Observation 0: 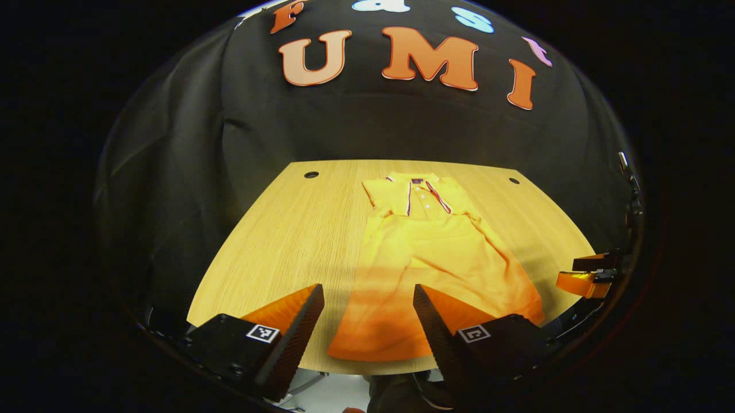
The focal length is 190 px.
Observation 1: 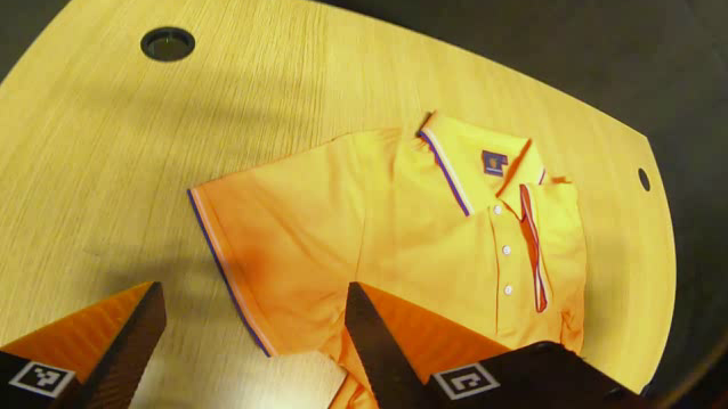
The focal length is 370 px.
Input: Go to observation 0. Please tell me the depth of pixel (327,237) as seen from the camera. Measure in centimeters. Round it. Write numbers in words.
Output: thirty-eight centimetres
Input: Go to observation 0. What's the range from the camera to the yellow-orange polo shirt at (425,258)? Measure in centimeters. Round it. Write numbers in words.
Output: thirty-one centimetres
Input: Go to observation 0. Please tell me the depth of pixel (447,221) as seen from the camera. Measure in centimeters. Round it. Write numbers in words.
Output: forty centimetres
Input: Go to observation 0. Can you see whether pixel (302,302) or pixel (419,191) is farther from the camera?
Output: pixel (419,191)
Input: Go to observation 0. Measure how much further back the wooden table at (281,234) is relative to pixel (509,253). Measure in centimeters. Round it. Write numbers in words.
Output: ten centimetres
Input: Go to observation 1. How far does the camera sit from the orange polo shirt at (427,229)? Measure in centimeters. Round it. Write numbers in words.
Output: thirty-two centimetres
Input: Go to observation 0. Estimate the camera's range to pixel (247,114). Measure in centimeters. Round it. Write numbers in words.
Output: fifty-three centimetres
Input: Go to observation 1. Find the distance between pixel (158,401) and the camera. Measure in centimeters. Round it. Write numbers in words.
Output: eighteen centimetres
